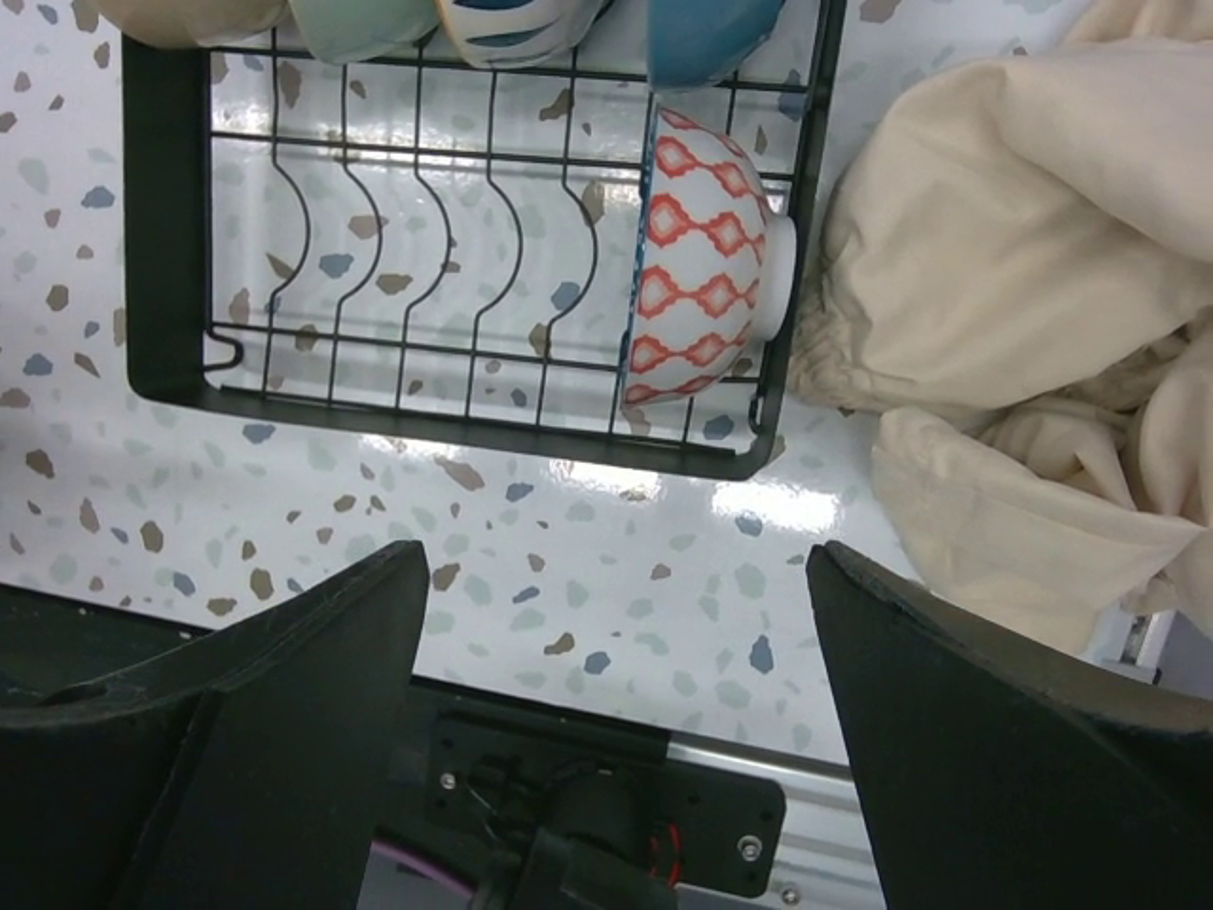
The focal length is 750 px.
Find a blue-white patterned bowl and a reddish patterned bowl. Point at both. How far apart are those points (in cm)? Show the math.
Blue-white patterned bowl: at (495, 33), depth ≈ 26.7 cm
Reddish patterned bowl: at (713, 251), depth ≈ 24.7 cm
Offset in the image plane ≈ 11.4 cm
Depth offset = 26.7 − 24.7 = 2.0 cm
Distance = √(offset in the image plane² + depth offset²) = √(11.4² + 2.0²) = 11.6 cm
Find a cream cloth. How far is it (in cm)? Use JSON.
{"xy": [1016, 241], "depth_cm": 28.1}
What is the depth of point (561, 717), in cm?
41.8
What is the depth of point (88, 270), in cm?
39.9
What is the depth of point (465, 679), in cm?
42.1
